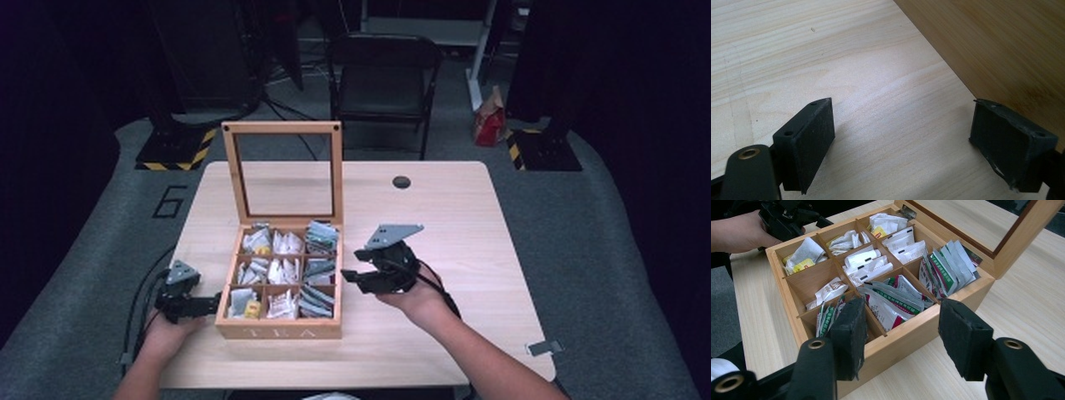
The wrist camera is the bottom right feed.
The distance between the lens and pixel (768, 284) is 332 millimetres.
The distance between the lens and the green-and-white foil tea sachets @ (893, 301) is 215 millimetres.
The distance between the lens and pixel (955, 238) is 257 millimetres.
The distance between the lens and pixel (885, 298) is 207 millimetres.
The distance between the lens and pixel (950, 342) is 89 millimetres.
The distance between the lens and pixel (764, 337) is 270 millimetres.
